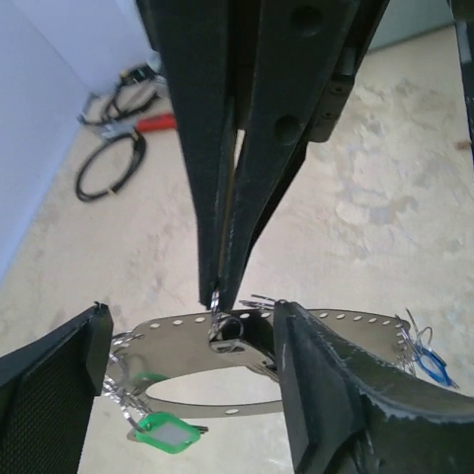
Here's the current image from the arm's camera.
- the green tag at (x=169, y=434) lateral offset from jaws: 18 mm left
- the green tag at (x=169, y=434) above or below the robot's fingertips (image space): below
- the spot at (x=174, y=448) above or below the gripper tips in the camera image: below
